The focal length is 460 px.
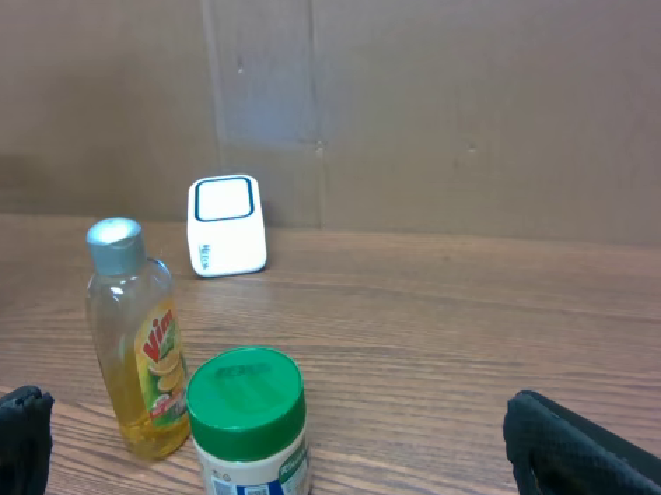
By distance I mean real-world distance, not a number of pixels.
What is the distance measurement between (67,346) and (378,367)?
29.6 cm

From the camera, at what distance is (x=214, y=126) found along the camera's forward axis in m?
0.633

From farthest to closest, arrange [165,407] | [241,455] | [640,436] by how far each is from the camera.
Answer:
[640,436], [165,407], [241,455]

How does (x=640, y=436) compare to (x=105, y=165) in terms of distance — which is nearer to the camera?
(x=640, y=436)

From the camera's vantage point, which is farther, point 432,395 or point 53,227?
point 53,227

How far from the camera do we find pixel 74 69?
648 millimetres

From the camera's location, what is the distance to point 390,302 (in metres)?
0.474

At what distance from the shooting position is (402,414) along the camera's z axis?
0.338 meters

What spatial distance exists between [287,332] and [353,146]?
0.280m

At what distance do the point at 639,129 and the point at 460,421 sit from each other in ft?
1.305

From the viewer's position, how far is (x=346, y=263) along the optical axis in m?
0.555

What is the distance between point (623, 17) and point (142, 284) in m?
0.525

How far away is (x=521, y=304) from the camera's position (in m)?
0.465

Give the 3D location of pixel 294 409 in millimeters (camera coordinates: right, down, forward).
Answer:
(-19, 85, 237)

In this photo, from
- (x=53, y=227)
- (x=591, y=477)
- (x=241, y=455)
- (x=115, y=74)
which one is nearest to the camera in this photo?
(x=591, y=477)

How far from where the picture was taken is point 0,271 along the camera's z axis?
0.565 meters

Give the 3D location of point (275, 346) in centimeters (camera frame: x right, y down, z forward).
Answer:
(-5.1, 9.0, 41.3)

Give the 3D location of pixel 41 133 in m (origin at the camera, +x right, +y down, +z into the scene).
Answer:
(-0.486, -0.192, 0.716)

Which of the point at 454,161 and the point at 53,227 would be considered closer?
the point at 454,161

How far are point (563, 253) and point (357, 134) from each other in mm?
285

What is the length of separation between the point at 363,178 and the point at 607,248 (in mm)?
303

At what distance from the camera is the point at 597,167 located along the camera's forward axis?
0.547 metres

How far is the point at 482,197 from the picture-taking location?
1.940 feet
